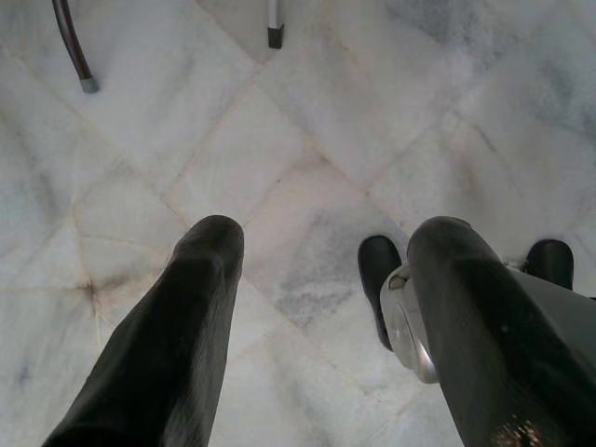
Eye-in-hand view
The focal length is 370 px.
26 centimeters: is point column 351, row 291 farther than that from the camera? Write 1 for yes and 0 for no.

1

